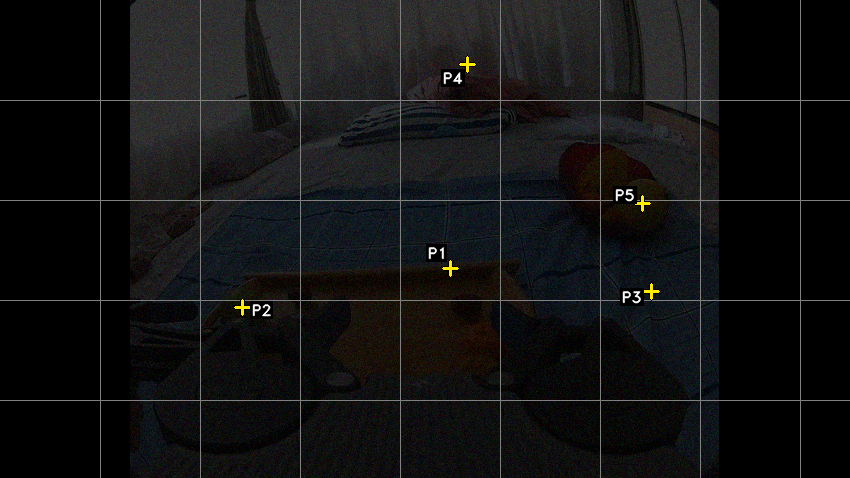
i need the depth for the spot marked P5 30.0 centimetres.
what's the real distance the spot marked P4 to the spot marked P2 154.3 centimetres.
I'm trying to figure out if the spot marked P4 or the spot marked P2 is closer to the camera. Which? The spot marked P2.
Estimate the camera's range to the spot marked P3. 24.1 centimetres.
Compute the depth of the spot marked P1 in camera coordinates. 31.4 centimetres.
